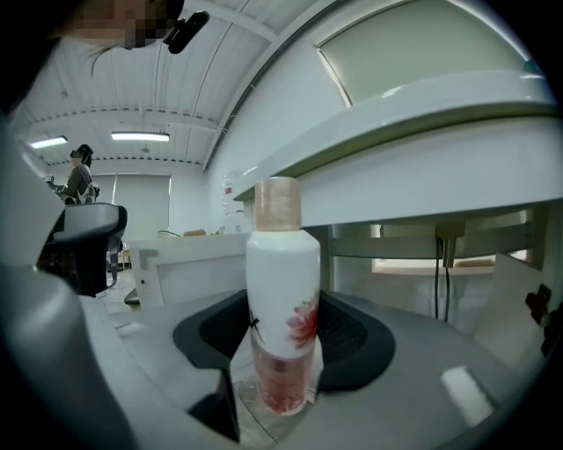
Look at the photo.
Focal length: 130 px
The camera sees point 236,159 at a depth of one hundred seventy-five centimetres.
The depth at point 233,202 is one hundred twenty-nine centimetres.
Point 334,175 has a depth from the camera of eighteen centimetres.
Out of point 287,126 and point 237,129, closest to the camera is point 287,126.
Seen from the camera, point 286,156 lies at a depth of twenty centimetres.
